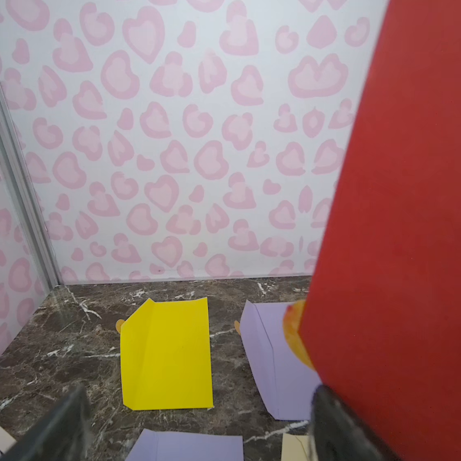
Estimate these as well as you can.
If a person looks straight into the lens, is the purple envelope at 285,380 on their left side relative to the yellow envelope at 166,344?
Yes.
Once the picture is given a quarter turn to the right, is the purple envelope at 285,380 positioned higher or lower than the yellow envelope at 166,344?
Lower.
